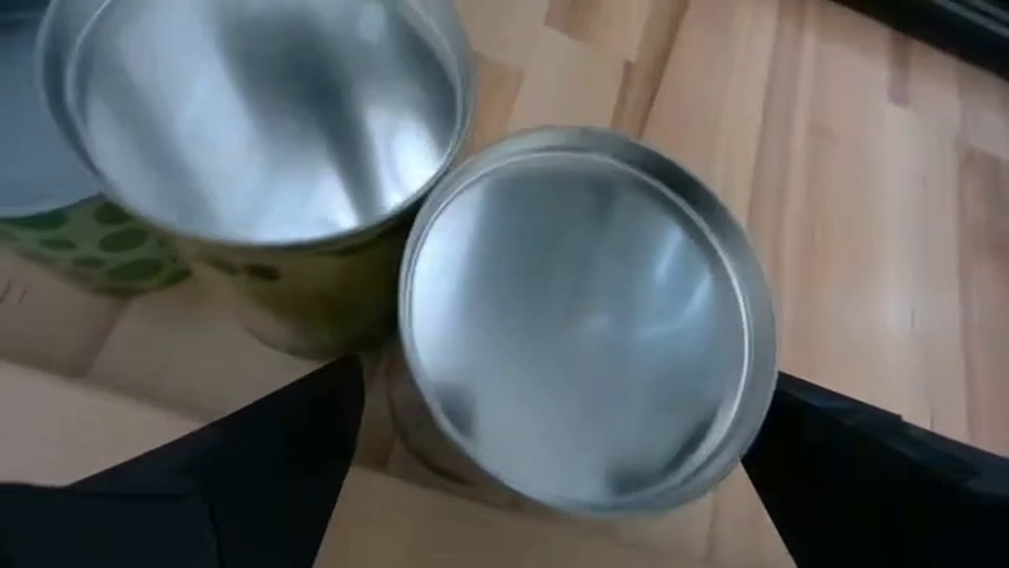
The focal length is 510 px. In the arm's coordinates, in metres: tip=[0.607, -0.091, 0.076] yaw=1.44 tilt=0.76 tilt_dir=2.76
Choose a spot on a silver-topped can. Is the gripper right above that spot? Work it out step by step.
Silver-topped can: pixel (584, 316)
Going straight down, the gripper lands at: (549, 372)
Offset right in the image ≈ -0.001 m
Offset up in the image ≈ 0.005 m
Image right, in the arm's axes = (cos(yaw), sin(yaw)) = (cos(1.44), sin(1.44)) = (0.130, 0.991)
Image up, in the arm's axes = (-sin(yaw), cos(yaw)) = (-0.991, 0.130)
Move = offset right · image right + offset up · image up = -0.001 · (0.130, 0.991) + 0.005 · (-0.991, 0.130) = (-0.005, 0.000) m
Target = tip + move = (0.607, -0.091) + (-0.005, 0.000) = (0.602, -0.091) m
Length of the move = √((-0.005)² + 0.000²) = 0.005 m
Lined up (within 0.02 m)? 0.005 < 0.02, so yes
